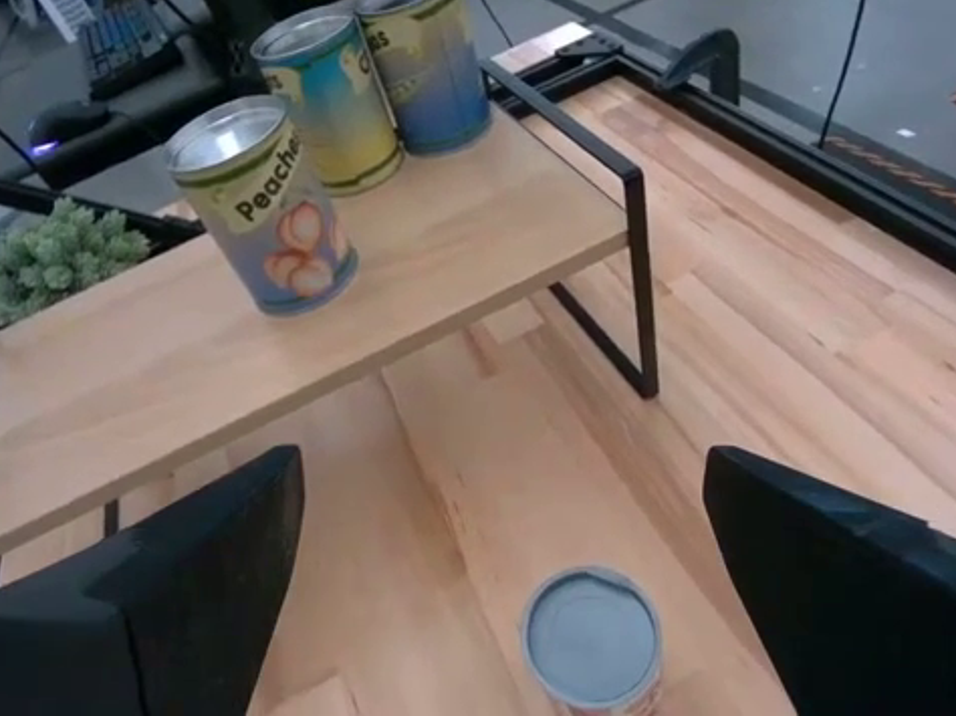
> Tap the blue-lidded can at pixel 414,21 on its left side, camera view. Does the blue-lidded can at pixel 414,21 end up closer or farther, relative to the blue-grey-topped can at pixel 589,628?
closer
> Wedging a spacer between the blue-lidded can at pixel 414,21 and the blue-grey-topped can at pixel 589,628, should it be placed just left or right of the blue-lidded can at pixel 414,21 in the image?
right
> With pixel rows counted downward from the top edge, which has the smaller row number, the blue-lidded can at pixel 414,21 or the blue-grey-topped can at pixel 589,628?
the blue-lidded can
